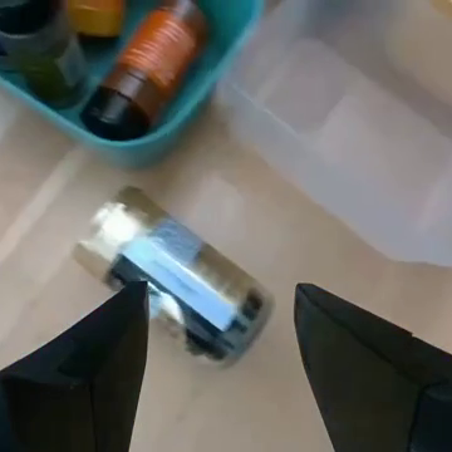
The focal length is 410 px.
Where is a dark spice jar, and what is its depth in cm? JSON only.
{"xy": [124, 107], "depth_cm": 26.1}
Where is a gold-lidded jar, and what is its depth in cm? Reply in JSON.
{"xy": [211, 301], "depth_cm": 22.0}
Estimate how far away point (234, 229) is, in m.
0.29
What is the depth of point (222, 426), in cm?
26.4
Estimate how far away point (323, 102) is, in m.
0.31
